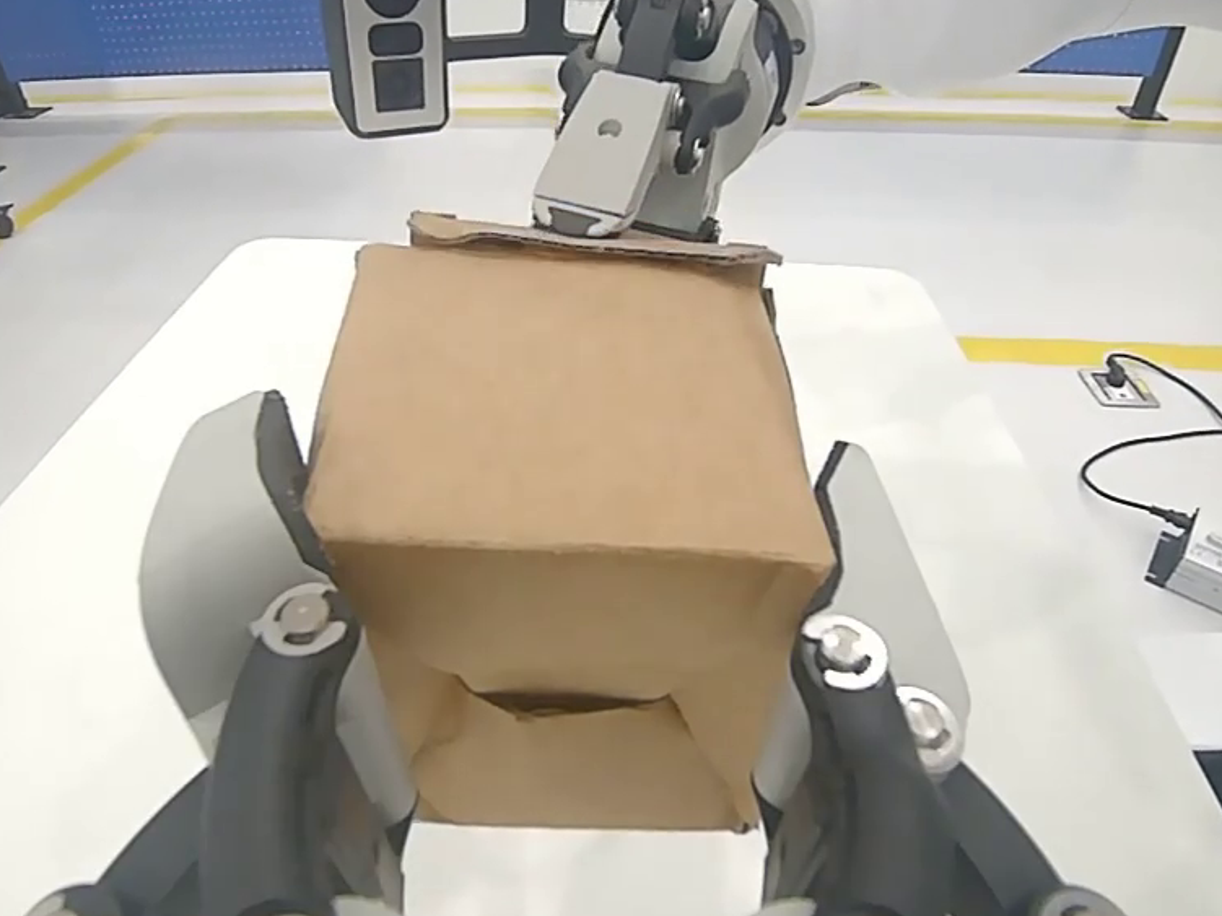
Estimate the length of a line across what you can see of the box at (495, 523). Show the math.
True size ≈ 6.5 cm
Edges: (305, 504), (831, 559)
Apparent size = √((831 - 305)² + (559 - 504)²) = 529 px
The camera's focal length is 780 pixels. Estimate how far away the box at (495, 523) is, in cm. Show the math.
Depth = focal length × true size / apparent size = 780 × 6.5 / 529 = 9.6 cm
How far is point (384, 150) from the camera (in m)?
2.65
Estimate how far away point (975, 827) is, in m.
0.08
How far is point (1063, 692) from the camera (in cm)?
34.6
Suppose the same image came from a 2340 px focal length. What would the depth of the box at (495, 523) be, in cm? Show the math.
Depth = focal length × true size / apparent size = 2340 × 6.5 / 529 = 28.8 cm
